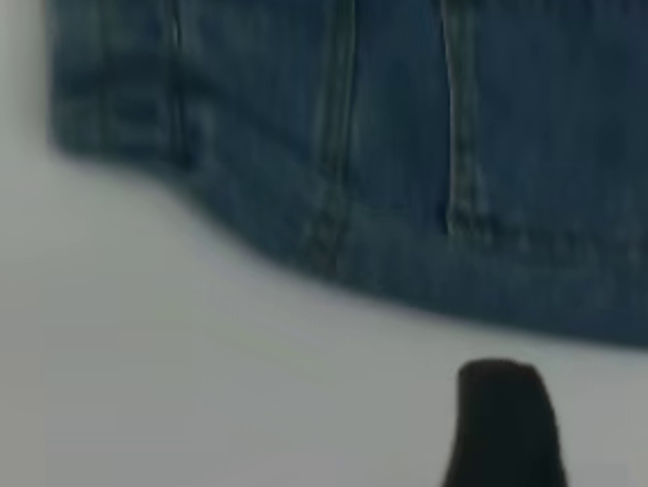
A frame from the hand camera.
- Please tell me the depth of point 112,349 as seen from the camera. [centimeters]
- 37.9 cm.
- whats closer to the camera point 301,328 or point 524,431
- Point 524,431.
- Measure point 524,431 to point 580,374, straight line. [centimeters]
- 30.0 cm.
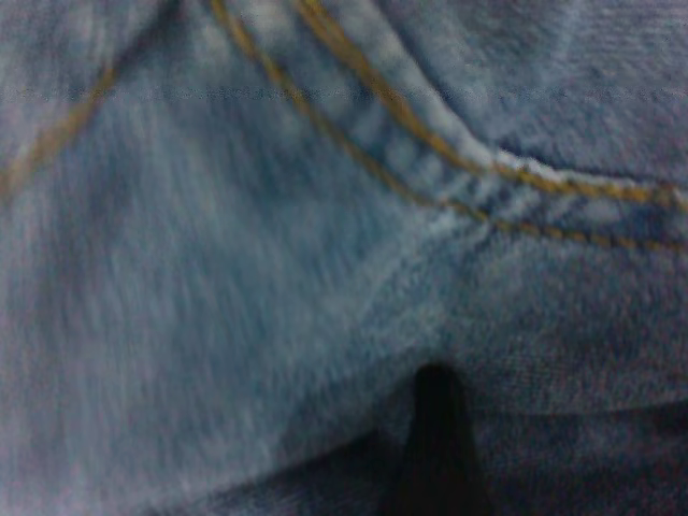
- Please tell me the depth of point 447,462 as seen from the camera. [centimeters]
- 9.3 cm.
- Measure point 605,227 to point 447,462, straight line. [centimeters]
- 5.6 cm.
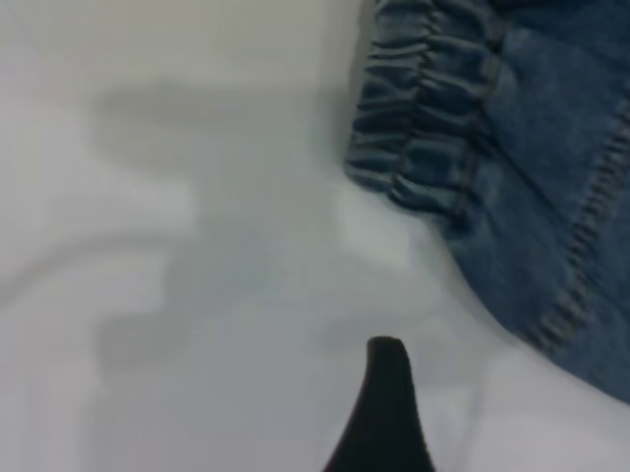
- Please tell me the depth of point 236,186 as seen from the camera. [centimeters]
- 19.8 cm.
- Measure point 101,32 to point 90,171, straight line. [centimeters]
- 4.4 cm.
